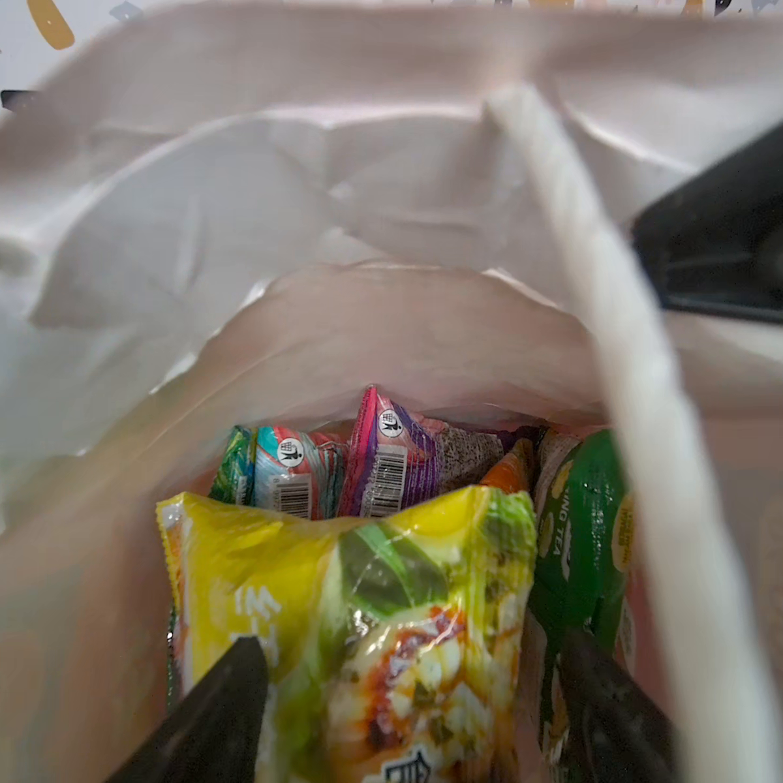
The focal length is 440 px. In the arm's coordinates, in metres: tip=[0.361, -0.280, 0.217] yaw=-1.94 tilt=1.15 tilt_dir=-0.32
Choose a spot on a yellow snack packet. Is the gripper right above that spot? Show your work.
Yellow snack packet: pixel (340, 595)
Going straight down, the gripper lands at: (417, 655)
Gap right in the image ≈ -0.012 m
Gap up in the image ≈ 0.006 m
Image right, in the arm's axes = (cos(yaw), sin(yaw)) = (cos(-1.94), sin(-1.94)) = (-0.361, -0.933)
Image up, in the arm's axes = (-sin(yaw), cos(yaw)) = (0.933, -0.361)
Move = gap right · image right + gap up · image up = -0.012 · (-0.361, -0.933) + 0.006 · (0.933, -0.361) = (0.010, 0.009) m
Target = tip + move = (0.361, -0.280) + (0.010, 0.009) = (0.371, -0.271) m
Distance to move = √(0.010² + 0.009²) = 0.013 m
Lined up (within 0.02 m)? 0.013 < 0.02, so yes
